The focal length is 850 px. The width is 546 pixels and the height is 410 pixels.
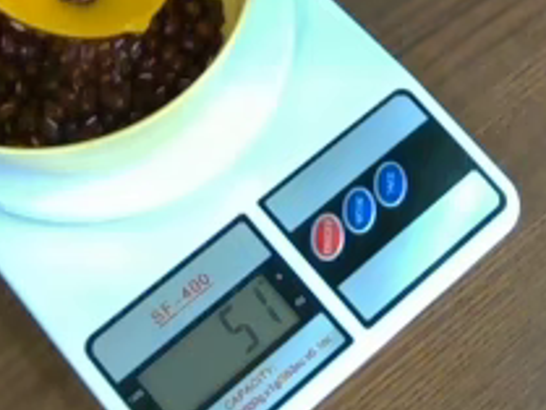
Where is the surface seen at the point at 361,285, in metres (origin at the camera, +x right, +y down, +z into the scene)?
(0.029, 0.027, 0.281)

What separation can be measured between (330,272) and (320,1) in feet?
0.338

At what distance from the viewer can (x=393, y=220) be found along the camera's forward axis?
0.944 ft

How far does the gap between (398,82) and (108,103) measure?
4.04 inches

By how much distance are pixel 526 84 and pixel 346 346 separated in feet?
0.419

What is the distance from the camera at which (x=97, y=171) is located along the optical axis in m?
0.254

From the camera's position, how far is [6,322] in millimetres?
296

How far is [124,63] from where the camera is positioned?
273mm

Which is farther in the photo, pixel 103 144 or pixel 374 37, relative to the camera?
pixel 374 37

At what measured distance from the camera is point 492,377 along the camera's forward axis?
0.940 ft

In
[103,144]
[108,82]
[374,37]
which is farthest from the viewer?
[374,37]

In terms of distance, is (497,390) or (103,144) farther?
(497,390)

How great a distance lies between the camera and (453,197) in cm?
29.1

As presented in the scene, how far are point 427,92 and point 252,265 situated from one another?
0.289 feet

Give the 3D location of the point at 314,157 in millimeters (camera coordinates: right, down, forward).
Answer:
(14, -16, 292)

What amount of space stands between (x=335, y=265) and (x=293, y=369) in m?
0.037

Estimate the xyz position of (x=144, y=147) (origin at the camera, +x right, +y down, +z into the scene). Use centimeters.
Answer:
(-3.7, -1.7, 24.8)

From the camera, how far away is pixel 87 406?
11.22 inches

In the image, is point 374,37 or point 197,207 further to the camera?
point 374,37

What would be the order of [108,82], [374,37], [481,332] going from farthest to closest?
[374,37]
[481,332]
[108,82]

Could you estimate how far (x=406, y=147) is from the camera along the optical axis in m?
0.295

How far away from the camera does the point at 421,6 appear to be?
0.338 meters

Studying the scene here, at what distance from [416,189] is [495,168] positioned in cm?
2.9
